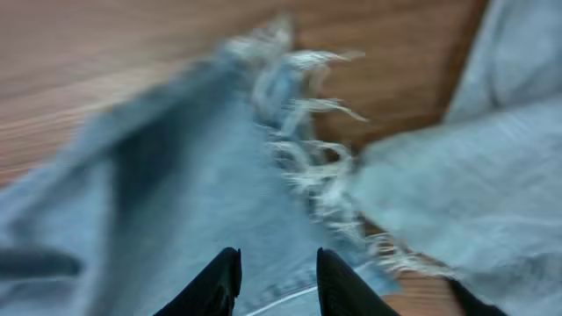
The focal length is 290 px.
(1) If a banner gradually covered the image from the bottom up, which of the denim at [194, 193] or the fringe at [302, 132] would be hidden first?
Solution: the denim
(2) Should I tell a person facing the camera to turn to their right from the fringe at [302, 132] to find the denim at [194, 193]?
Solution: yes
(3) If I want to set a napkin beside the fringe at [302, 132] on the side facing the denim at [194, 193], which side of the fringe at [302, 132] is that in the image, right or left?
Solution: left
